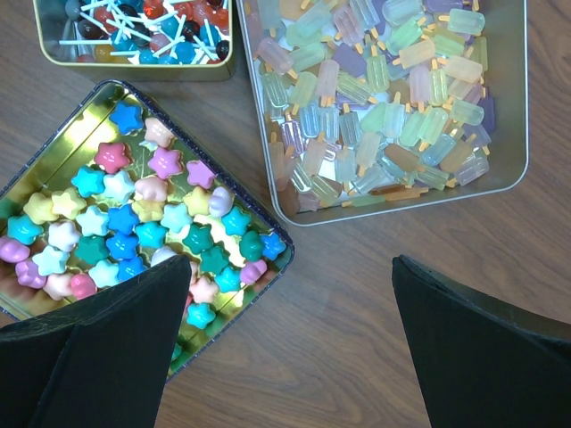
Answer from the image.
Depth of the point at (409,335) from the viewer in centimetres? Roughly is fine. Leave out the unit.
13
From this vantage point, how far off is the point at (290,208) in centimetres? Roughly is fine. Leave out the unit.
28
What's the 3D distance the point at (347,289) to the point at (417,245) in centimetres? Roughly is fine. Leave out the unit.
7
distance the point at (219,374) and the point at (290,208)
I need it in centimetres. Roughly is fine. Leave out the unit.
17
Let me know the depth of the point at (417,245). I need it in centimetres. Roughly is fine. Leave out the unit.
31
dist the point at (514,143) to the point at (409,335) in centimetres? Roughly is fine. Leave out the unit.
20
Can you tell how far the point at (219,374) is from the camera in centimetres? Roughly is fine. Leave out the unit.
32
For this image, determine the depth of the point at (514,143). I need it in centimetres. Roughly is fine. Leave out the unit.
26
